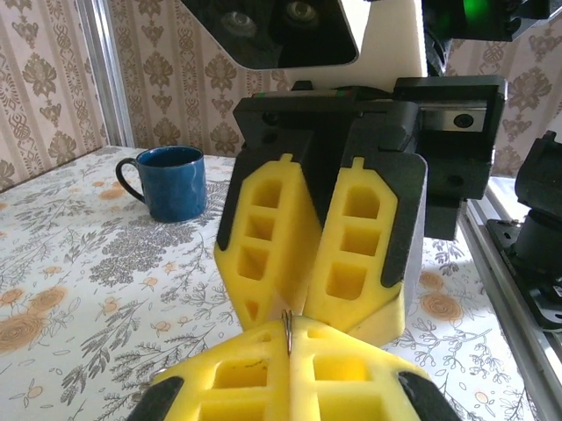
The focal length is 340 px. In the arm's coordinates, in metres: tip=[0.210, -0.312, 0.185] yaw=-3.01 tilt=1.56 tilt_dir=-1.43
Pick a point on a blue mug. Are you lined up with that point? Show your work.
Blue mug: pixel (171, 183)
Where the gripper would land if lowered straight down: below the image
Error right in the image ≈ -0.150 m
Error up in the image ≈ 0.339 m
Image right, in the arm's axes = (cos(yaw), sin(yaw)) = (cos(-3.01), sin(-3.01)) = (-0.991, -0.131)
Image up, in the arm's axes = (-sin(yaw), cos(yaw)) = (0.131, -0.991)
Move = error right * image right + error up * image up = -0.150 * (-0.991, -0.131) + 0.339 * (0.131, -0.991) = (0.193, -0.316) m
Target = tip + move = (0.210, -0.312) + (0.193, -0.316) = (0.403, -0.628) m
Distance to move = sqrt(0.193^2 + (-0.316)^2) = 0.370 m
Lined up (within 0.02 m)? 0.370 >= 0.02, so no
